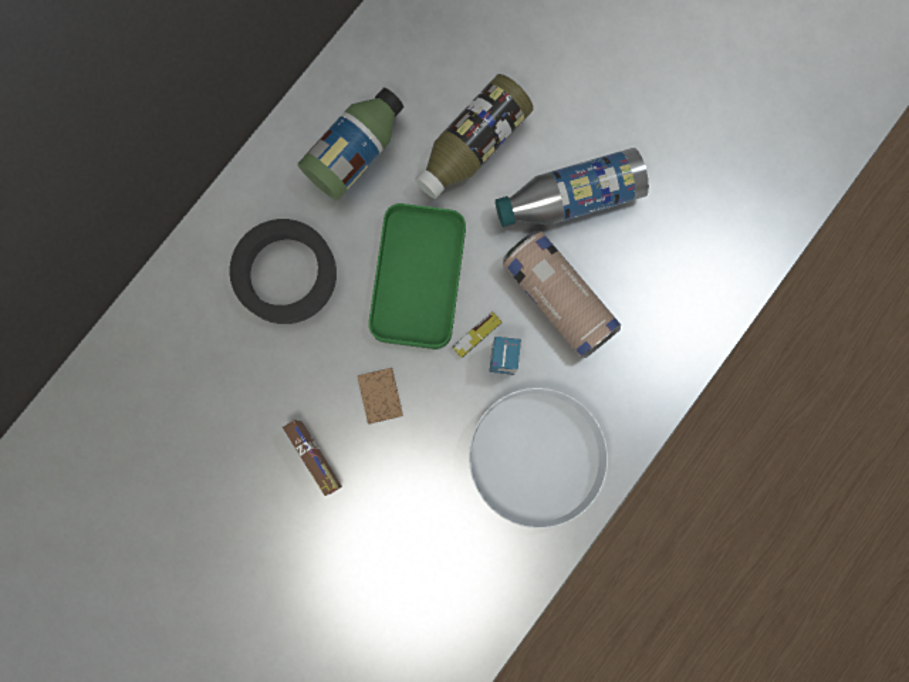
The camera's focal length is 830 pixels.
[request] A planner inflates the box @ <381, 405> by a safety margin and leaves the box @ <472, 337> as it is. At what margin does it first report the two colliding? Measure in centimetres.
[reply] 6.6 cm.
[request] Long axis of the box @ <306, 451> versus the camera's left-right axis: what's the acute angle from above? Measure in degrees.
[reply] 57 degrees.
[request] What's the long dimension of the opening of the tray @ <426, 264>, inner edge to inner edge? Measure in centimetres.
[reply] 14.3 cm.
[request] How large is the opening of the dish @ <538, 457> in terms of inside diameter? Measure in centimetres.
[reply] 13.5 cm.
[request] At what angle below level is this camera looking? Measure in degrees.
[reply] 82 degrees.
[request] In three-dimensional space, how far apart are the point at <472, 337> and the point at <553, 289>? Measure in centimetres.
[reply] 10.0 cm.
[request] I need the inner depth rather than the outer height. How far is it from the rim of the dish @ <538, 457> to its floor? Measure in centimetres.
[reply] 3.4 cm.
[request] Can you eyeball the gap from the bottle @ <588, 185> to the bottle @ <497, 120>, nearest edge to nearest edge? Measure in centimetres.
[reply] 3.6 cm.
